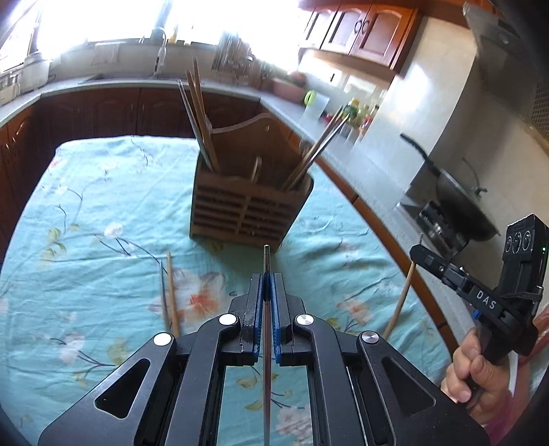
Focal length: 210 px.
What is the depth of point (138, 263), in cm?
23.7
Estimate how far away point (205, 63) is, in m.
1.175
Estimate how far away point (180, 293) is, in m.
0.233
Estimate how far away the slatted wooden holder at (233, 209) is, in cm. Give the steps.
Real size ≈ 14.2 cm
Edges: (196, 170), (312, 188)
Size in pixels = sqrt((312 - 196)^2 + (188 - 170)^2) = 117 px
Depth = focal length * real size / size in pixels = 210 * 14.2 / 117 = 25.5 cm
